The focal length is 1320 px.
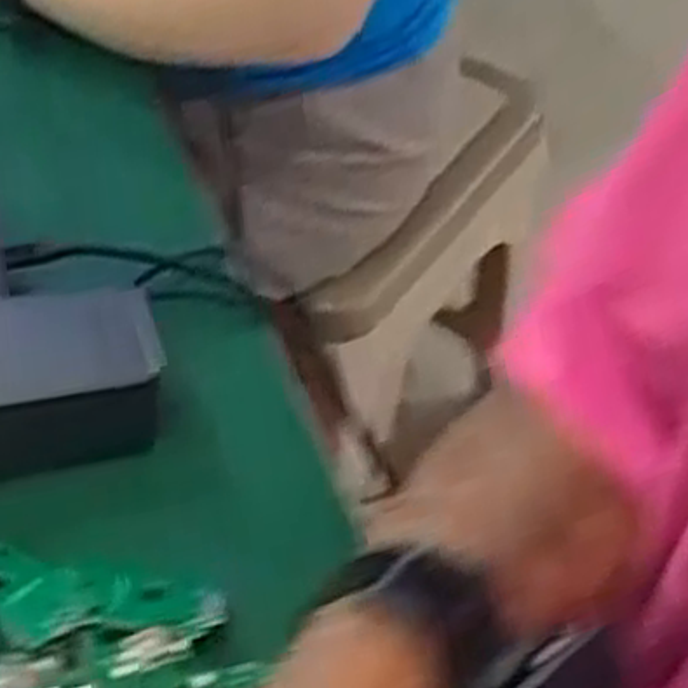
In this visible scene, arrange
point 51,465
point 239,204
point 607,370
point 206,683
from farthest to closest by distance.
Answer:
point 239,204 → point 51,465 → point 206,683 → point 607,370

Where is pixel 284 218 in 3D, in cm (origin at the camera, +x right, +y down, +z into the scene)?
(-3.8, -7.9, 85.3)

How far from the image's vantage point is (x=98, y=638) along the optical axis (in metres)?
0.466

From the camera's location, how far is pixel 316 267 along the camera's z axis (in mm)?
920

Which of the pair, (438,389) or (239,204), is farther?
(438,389)

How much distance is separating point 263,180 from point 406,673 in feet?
1.708

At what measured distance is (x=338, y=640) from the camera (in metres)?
0.350

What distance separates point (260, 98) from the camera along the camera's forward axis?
2.644ft

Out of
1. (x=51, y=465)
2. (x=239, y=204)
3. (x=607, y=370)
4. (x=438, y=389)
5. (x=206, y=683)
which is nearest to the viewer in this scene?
(x=607, y=370)

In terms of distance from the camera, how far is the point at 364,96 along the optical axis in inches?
35.31

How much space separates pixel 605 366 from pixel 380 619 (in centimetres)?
10.7

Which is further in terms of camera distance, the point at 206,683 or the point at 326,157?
the point at 326,157

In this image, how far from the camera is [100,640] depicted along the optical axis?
46.6 centimetres

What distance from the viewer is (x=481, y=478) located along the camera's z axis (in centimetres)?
42.4

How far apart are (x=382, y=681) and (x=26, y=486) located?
230mm

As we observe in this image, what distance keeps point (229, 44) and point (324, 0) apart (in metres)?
0.051

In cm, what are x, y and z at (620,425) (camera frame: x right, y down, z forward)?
(8.2, 2.5, 40.9)

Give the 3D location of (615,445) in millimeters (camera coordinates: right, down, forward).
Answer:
(81, 31, 414)

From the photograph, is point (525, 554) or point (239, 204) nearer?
point (525, 554)

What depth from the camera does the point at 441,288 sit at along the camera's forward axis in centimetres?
104.0

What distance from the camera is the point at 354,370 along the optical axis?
0.953 m

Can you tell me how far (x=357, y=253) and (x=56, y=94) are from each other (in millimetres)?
296

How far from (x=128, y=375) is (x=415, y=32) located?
0.426m
